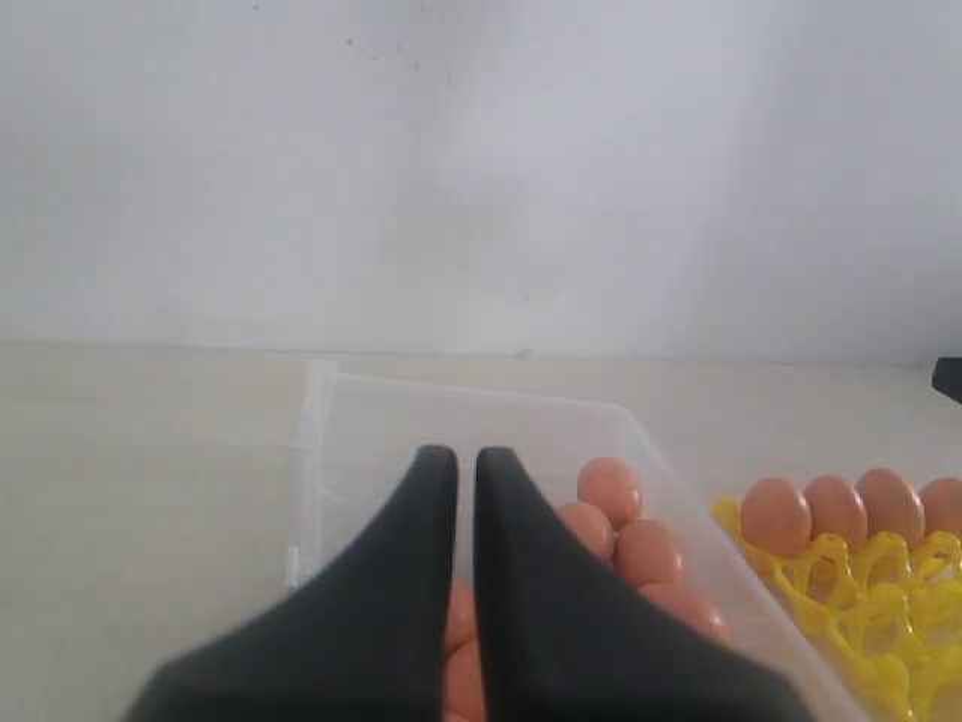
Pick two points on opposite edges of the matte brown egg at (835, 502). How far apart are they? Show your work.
True size: about 4.3 cm
Endpoints: (831, 473), (840, 537)
Apparent size = sqrt((840 - 831)^2 + (537 - 473)^2) = 65 px
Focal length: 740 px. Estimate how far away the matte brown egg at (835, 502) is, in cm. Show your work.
Distance = focal length * true size / apparent size = 740 * 4.3 / 65 = 49.0 cm
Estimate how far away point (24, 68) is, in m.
0.53
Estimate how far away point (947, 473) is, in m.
0.67
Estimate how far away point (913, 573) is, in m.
0.48
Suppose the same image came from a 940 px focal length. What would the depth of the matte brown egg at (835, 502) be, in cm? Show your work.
Distance = focal length * true size / apparent size = 940 * 4.3 / 65 = 62.2 cm
